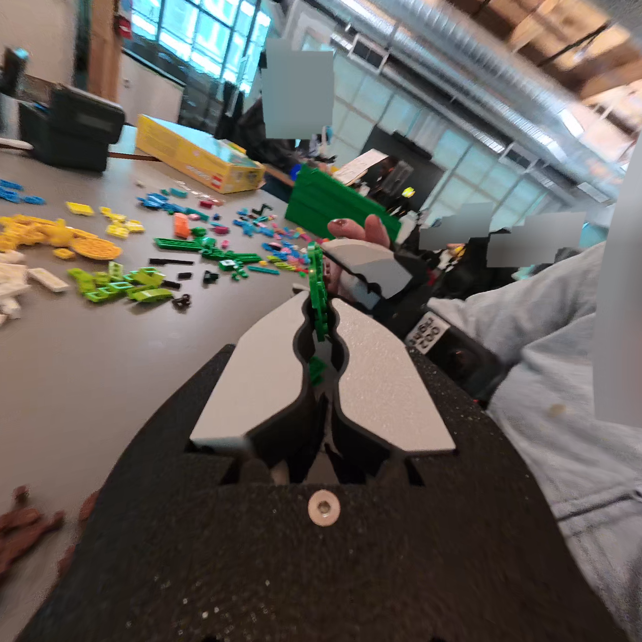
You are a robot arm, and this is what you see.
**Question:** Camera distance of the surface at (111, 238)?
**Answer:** 26.5 cm

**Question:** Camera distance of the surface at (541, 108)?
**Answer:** 374.9 cm

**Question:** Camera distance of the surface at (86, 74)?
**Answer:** 366.1 cm

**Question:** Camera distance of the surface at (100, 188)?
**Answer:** 33.3 cm

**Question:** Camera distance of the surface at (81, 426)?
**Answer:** 13.2 cm

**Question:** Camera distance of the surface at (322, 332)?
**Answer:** 12.5 cm

